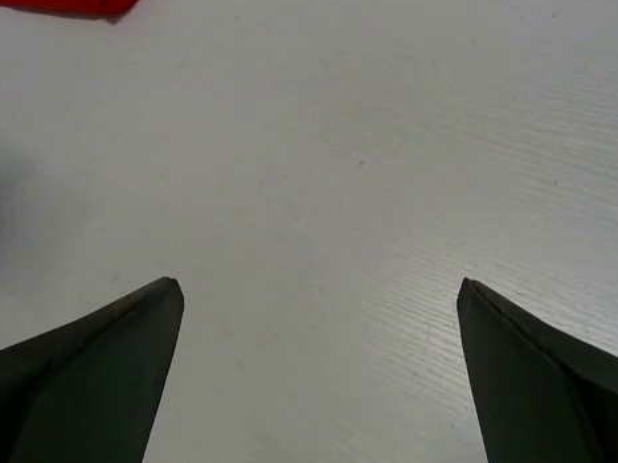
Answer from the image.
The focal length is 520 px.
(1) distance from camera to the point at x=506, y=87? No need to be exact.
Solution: 315 mm
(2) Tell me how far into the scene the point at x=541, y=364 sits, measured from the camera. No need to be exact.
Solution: 88 mm
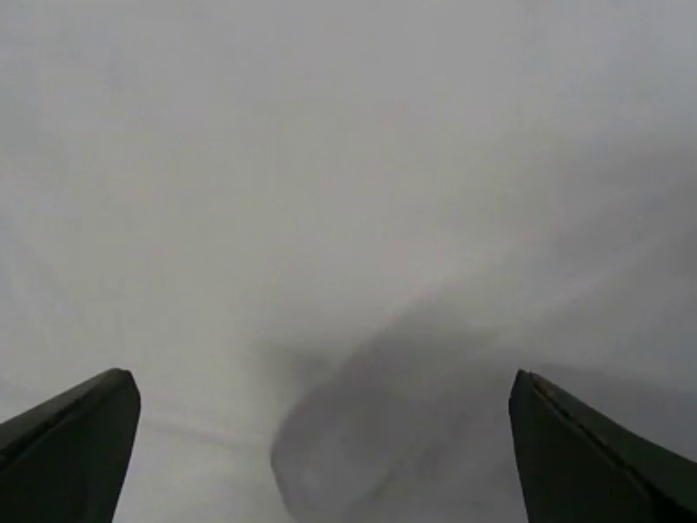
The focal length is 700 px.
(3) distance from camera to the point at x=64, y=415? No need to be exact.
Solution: 112 mm
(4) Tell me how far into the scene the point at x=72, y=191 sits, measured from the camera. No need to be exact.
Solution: 225 mm
